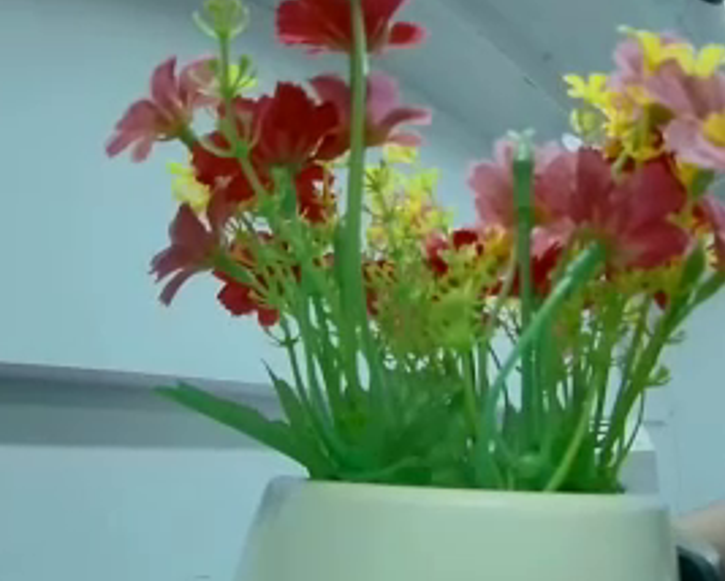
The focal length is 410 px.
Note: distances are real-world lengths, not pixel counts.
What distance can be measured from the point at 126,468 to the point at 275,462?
410mm

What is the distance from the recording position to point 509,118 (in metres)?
2.334

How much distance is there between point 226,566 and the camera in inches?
37.07

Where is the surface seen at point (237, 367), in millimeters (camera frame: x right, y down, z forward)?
(-332, 192, 1089)

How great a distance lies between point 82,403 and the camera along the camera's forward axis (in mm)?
985

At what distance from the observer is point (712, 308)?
2596 millimetres

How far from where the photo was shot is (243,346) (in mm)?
1123

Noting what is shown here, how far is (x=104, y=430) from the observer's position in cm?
98.1

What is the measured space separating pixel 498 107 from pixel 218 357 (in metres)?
2.033

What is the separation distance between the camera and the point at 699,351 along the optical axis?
8.495 ft

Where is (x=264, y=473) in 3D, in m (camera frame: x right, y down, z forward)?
(-0.302, 0.511, 1.123)

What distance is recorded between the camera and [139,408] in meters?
1.051

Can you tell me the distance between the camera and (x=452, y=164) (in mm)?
2088

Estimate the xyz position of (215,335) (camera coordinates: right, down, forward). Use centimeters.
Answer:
(-38.7, 10.6, 110.0)

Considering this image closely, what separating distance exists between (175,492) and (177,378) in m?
0.303

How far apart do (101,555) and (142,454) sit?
27.2 cm
